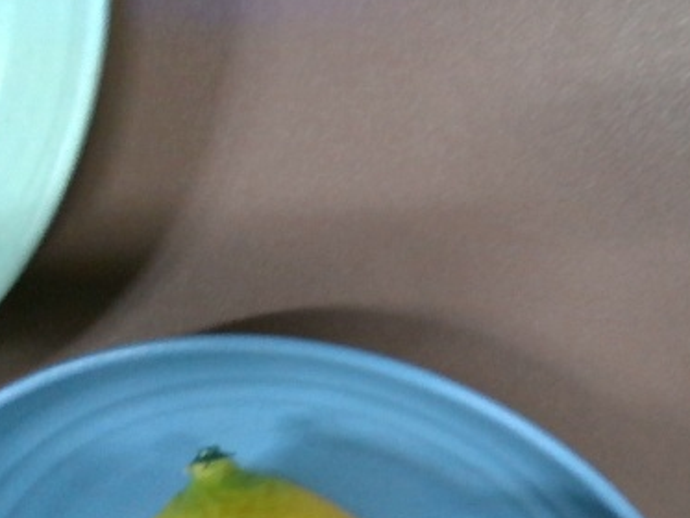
| blue plate in frame | yes |
| sensor-to-spot at pixel 132,467 distance (mm) | 152 |
